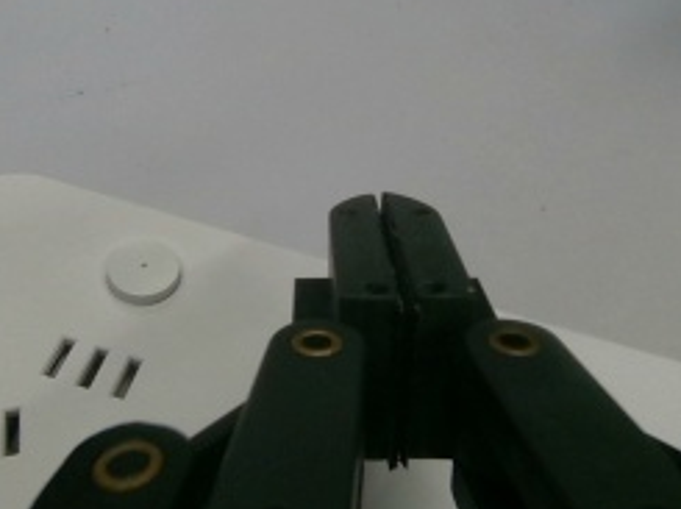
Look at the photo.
Work out the camera-relative left/right, up/down and forward/back move that takes the power strip at (65,315) to the spot where the round button at (143,265) is. Right by 0.012 metres, up by 0.008 metres and forward by 0.009 metres.
Is the round button narrow enough for the robot's fingers, which open to 0.03 metres? Yes.
